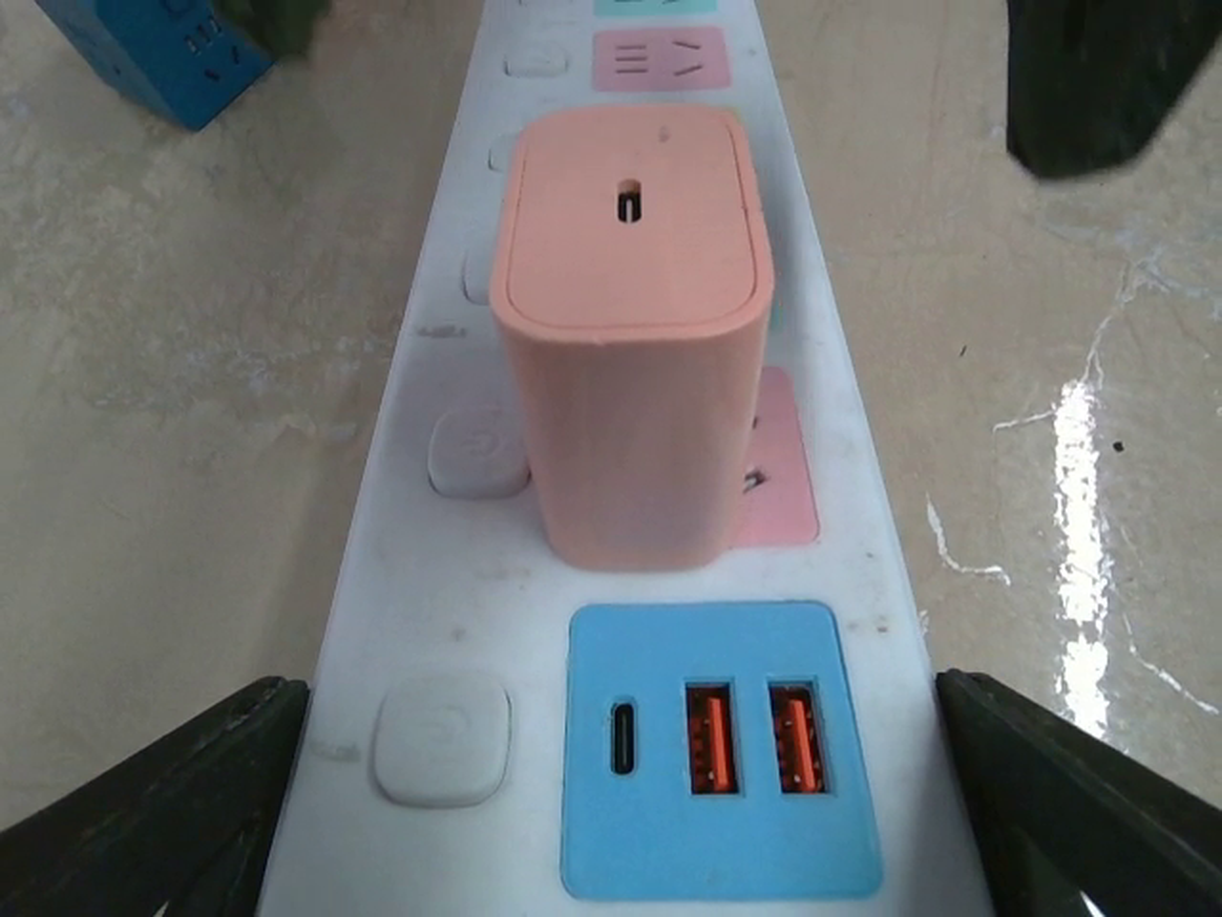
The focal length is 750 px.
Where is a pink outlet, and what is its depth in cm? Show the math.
Position in the image: (634, 58)
Opposite edges: (593, 62), (727, 57)
Apparent span = √((727 − 593)² + (62 − 57)²) = 134 px
Actual span ≈ 3.2 cm
Depth = focal length × actual span / apparent span = 750 × 3.2 / 134 = 17.9 cm
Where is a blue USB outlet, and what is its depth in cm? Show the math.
Position in the image: (715, 768)
Opposite edges: (566, 751), (860, 751)
Apparent span = 860 − 566 = 294 px
Actual span ≈ 3.3 cm
Depth = focal length × actual span / apparent span = 750 × 3.3 / 294 = 8.4 cm
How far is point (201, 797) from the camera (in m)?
0.07
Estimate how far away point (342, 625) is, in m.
0.10
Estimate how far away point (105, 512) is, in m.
0.25
